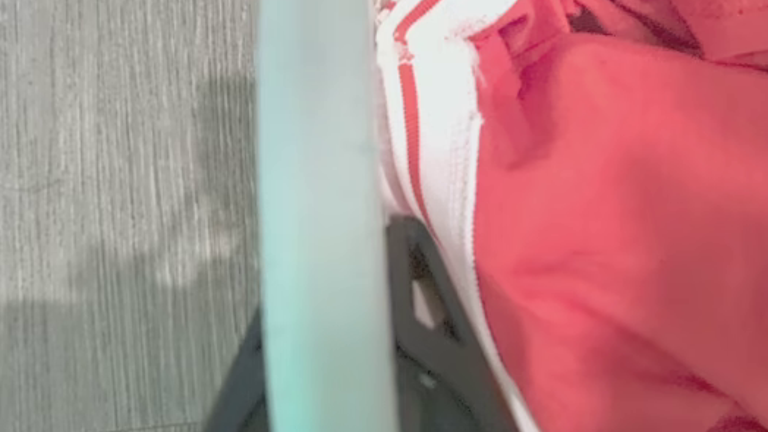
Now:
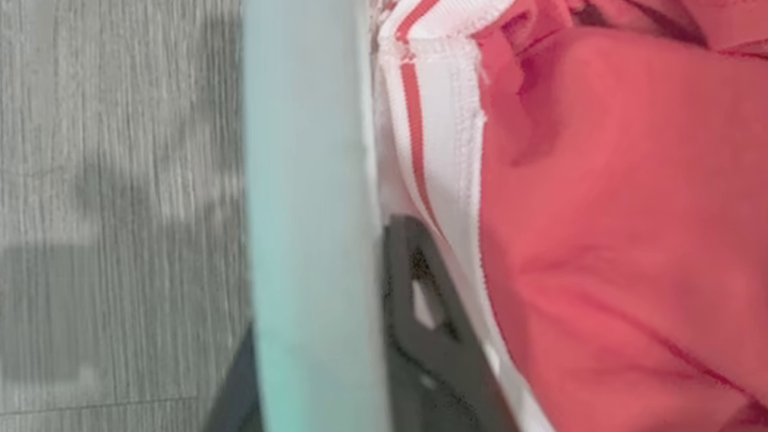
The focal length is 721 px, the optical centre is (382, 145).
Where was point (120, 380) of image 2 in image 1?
[121, 404]
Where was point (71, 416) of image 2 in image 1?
out of view
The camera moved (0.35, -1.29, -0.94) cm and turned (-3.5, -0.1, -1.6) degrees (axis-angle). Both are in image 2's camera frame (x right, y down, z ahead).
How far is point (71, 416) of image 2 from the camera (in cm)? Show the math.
Match in image 1: out of view, so can't triangulate
Depth by eye ≈ 23.9 cm
